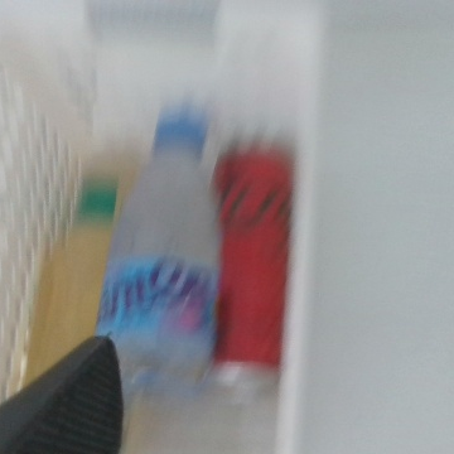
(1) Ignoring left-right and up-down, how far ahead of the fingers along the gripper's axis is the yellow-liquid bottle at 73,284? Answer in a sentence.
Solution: The axial distance from the jaws to the yellow-liquid bottle at 73,284 is 228 millimetres.
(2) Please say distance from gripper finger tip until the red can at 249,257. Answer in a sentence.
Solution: The gap between the jaw tips and the red can at 249,257 is about 212 millimetres.
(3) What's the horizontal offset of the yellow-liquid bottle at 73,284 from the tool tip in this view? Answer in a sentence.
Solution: Taken left-right from the claw, the yellow-liquid bottle at 73,284 is located 132 millimetres to the left.
